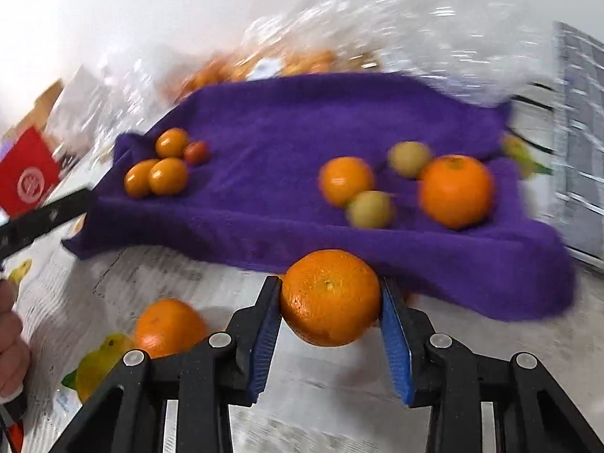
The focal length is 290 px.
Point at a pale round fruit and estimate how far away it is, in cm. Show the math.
Position in the image: (408, 158)
Edge pixels: (396, 172), (420, 142)
Apparent size = sqrt((420 - 396)**2 + (172 - 142)**2) = 38 px
Physical size ~ 2.6 cm
Distance from the camera = focal length * physical size / apparent size = 290 * 2.6 / 38 = 19.8 cm
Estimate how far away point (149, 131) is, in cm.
26.3
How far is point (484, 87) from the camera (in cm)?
20.8
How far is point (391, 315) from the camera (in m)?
0.10
